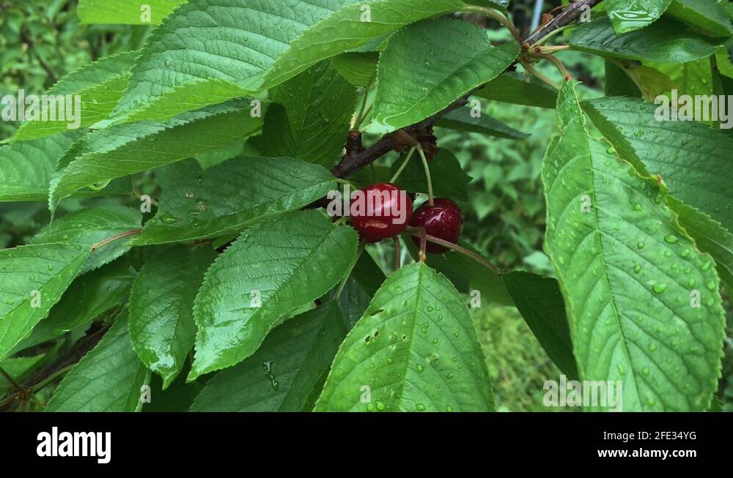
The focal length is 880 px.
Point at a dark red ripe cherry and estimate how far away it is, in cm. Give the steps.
Location: (380, 211)
Opposite edges: (352, 223), (410, 199)
Apparent span = √((410 - 352)² + (223 - 199)²) = 63 px
Actual span ≈ 2.0 cm
Depth = focal length × actual span / apparent span = 880 × 2.0 / 63 = 27.9 cm
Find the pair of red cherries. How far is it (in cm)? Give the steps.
Location: (395, 217)
Opposite edges: (352, 216), (462, 226)
Apparent span = √((462 - 352)² + (226 - 216)²) = 110 px
Actual span ≈ 3.5 cm
Depth = focal length × actual span / apparent span = 880 × 3.5 / 110 = 28.0 cm
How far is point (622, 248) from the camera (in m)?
0.23
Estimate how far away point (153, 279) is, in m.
0.27
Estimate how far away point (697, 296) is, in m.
0.22
